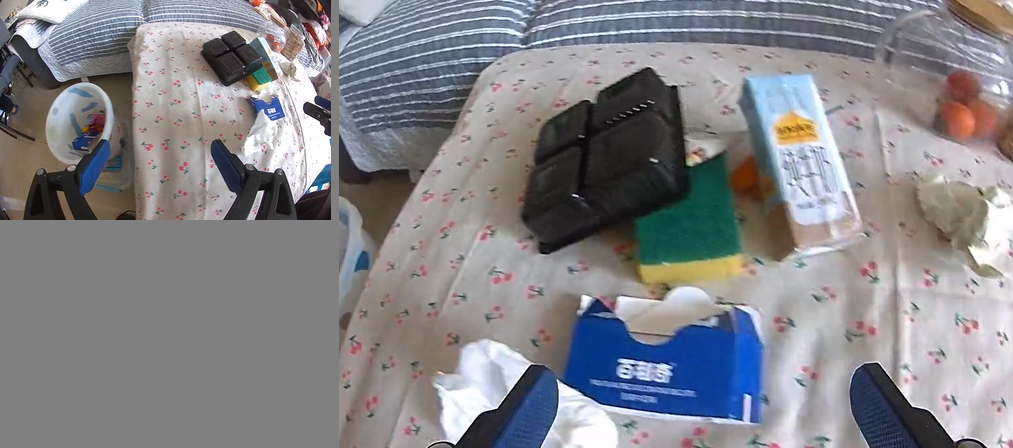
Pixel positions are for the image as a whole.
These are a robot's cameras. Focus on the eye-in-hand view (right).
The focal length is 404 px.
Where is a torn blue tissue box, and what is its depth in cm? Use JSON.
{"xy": [664, 369], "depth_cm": 20.0}
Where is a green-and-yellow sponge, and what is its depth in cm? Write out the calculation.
Location: (690, 225)
Edge pixels: (633, 232), (735, 214)
Apparent span = sqrt((735 - 633)^2 + (232 - 214)^2) = 104 px
Physical span: about 6.1 cm
Depth = focal length * physical span / apparent span = 404 * 6.1 / 104 = 23.7 cm
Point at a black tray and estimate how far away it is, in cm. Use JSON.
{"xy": [605, 157], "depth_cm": 22.4}
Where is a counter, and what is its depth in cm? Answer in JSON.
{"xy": [964, 389], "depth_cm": 19.8}
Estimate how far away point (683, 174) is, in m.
0.227
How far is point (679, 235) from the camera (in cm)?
23.0
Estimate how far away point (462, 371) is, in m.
0.164
